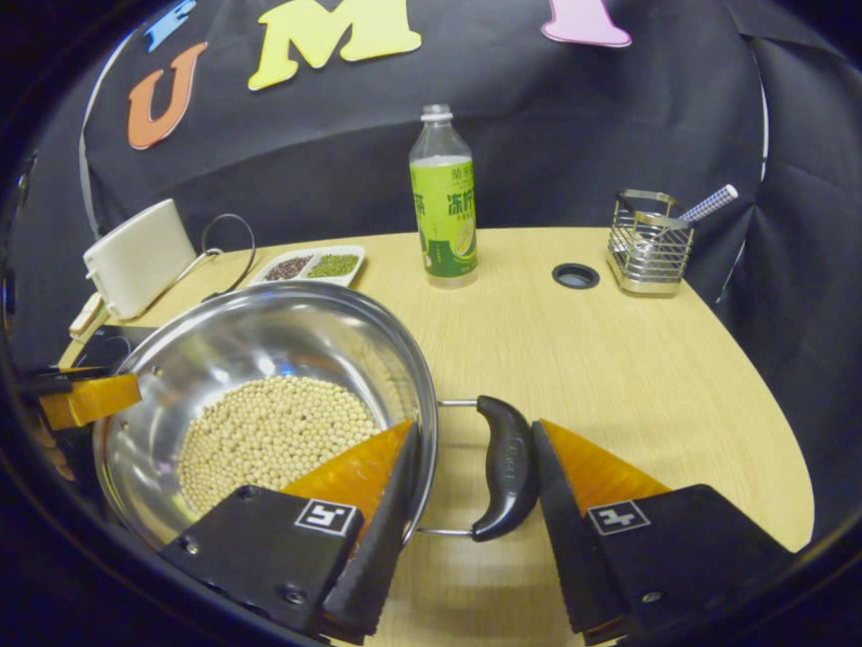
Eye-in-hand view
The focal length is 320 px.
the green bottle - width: 6cm
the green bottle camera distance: 27cm
